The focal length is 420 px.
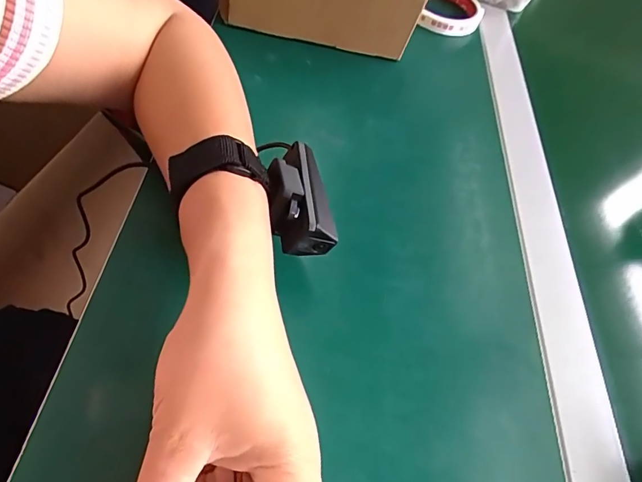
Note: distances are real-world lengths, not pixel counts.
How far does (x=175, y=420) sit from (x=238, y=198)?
4.18 inches

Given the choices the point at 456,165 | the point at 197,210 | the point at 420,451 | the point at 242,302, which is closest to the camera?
the point at 242,302

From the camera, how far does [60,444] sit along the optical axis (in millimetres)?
217

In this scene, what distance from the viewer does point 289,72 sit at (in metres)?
0.41

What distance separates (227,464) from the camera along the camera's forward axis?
0.563 ft

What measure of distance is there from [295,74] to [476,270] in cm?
24.3

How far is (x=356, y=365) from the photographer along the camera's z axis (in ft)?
0.90

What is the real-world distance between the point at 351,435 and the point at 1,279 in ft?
2.02

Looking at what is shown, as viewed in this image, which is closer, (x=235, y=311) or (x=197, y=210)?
(x=235, y=311)

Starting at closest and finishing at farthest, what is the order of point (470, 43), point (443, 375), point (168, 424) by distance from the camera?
1. point (168, 424)
2. point (443, 375)
3. point (470, 43)

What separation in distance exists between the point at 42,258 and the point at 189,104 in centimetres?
48.2

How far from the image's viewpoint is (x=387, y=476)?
238mm

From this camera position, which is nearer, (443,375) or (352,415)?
(352,415)

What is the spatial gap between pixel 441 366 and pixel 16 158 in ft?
3.26

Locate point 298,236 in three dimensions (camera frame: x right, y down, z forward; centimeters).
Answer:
(-1.4, -0.3, 25.2)

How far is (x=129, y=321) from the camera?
0.737ft

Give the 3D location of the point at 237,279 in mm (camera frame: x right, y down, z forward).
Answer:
(-38, 17, 188)

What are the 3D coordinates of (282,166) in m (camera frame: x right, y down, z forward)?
(-0.024, -0.045, 0.256)

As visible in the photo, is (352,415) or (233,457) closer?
(233,457)

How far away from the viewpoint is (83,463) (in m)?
0.22

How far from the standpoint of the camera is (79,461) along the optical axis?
0.22 metres

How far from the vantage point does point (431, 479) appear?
0.800 ft
